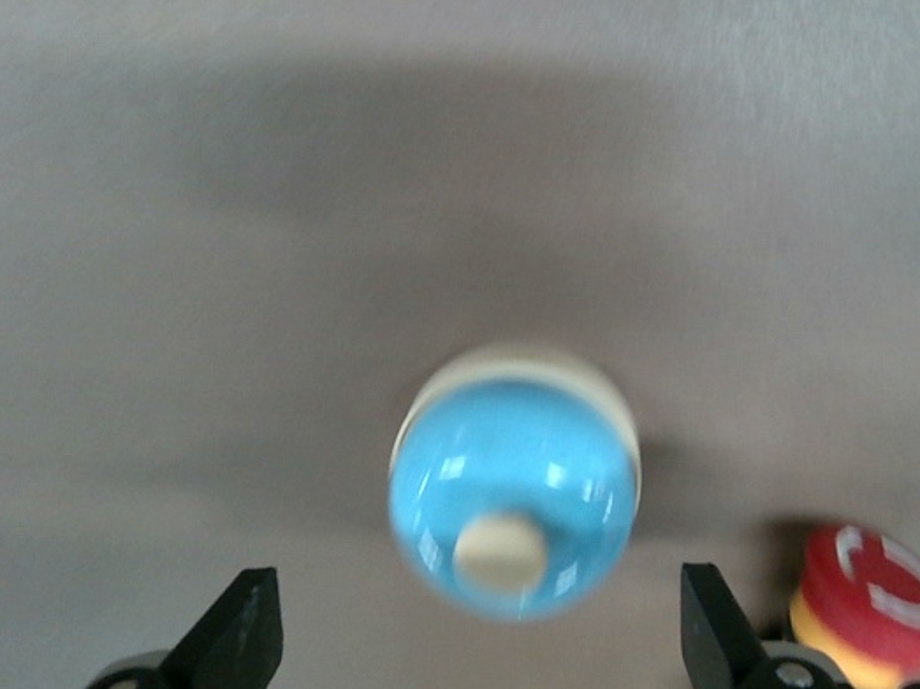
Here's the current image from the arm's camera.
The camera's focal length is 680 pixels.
What is the two-direction offset between the gripper axis and the red button at (869, 589)? [centimeters] Answer in a sentence. -> Slide 9.2 cm right and 0.1 cm down.
What's the move from fingertips to the glossy blue dome-shaped bell at (514, 459), per gripper axis? [centimeters] Answer in a sentence. -> 0.8 cm right, 3.4 cm up and 1.5 cm back to get there.
Find the distance between the red button at (869, 589) and the camera. [centimeters] Tell me briefly. -> Maybe 15.8 cm.
